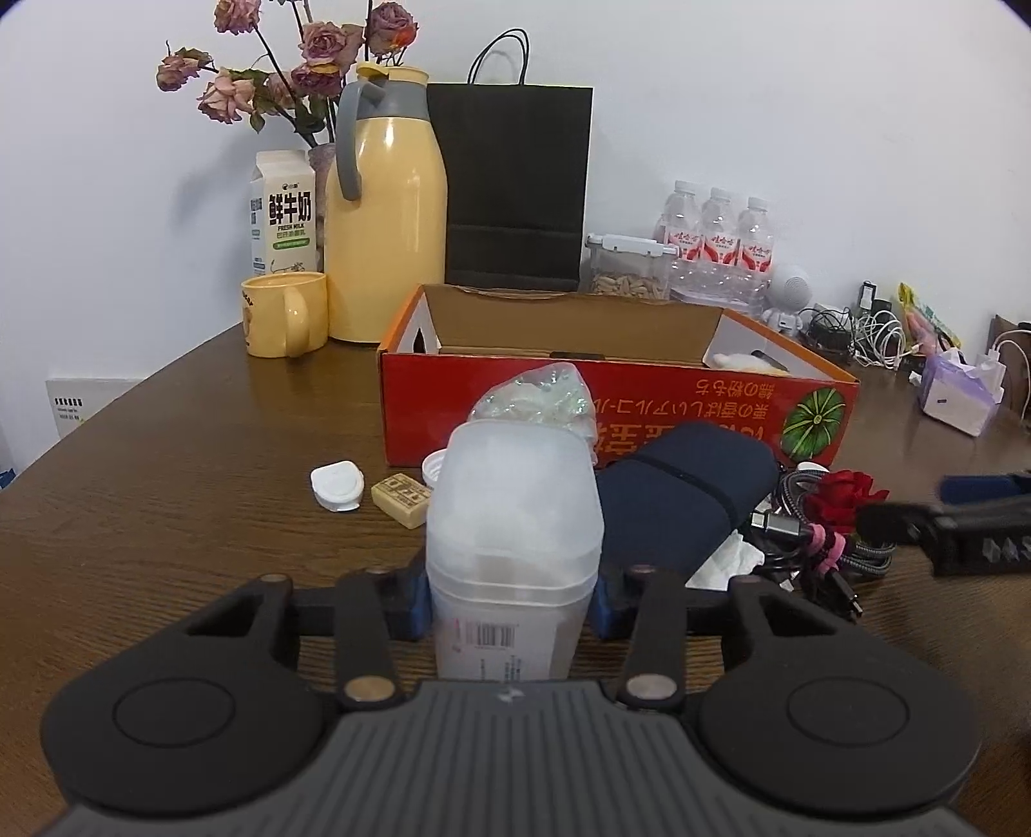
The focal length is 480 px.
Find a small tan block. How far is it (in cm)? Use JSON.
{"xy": [401, 499], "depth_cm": 23.2}
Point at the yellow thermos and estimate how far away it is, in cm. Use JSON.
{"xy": [385, 219], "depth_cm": 44.4}
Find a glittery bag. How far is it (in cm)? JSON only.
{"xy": [535, 403], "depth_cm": 22.0}
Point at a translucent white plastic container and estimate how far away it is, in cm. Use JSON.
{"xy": [513, 535], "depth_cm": 10.1}
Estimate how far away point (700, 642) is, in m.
0.170
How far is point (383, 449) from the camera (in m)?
0.299
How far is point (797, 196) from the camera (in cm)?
64.1
